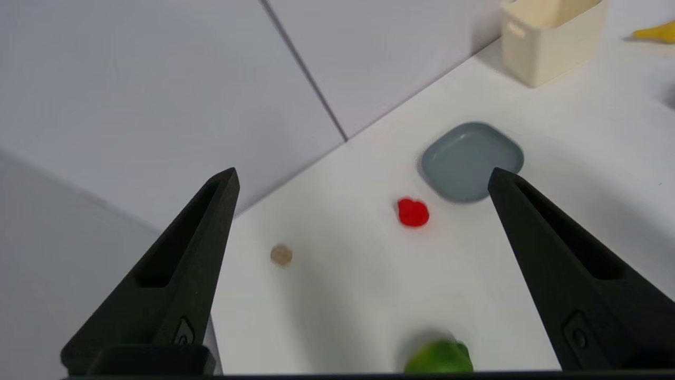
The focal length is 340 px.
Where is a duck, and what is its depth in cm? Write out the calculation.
Location: (412, 211)
Edge pixels: (396, 212), (429, 212)
Apparent span = 429 - 396 = 33 px
Actual span ≈ 5.1 cm
Distance = focal length * actual span / apparent span = 340 * 5.1 / 33 = 52.5 cm
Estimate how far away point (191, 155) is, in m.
0.574
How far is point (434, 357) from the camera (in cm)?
38.1
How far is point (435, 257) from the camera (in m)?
0.500
